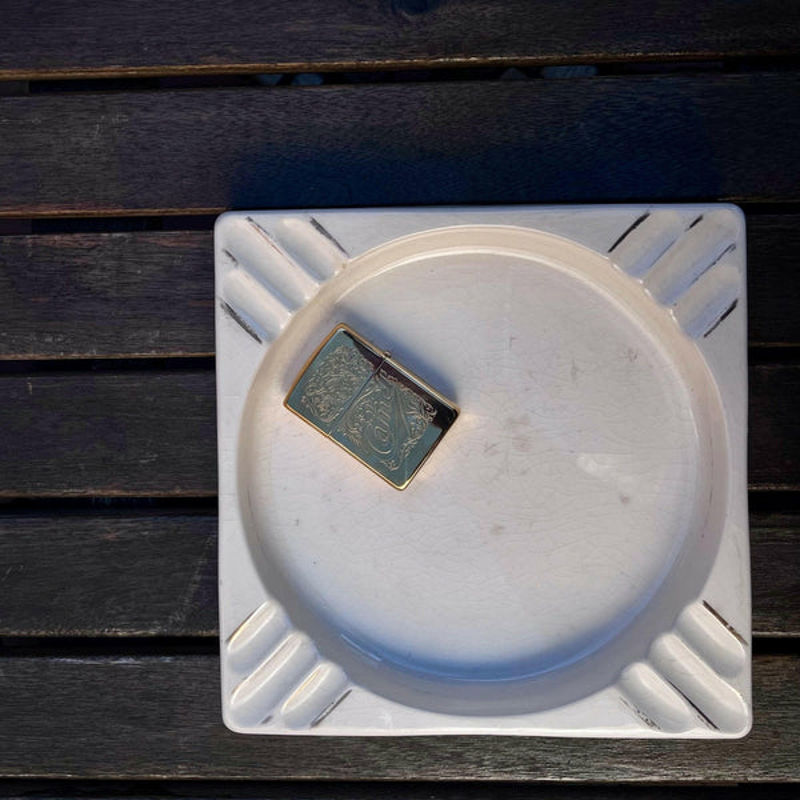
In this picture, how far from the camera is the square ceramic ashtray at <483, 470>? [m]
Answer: roughly 0.371 meters
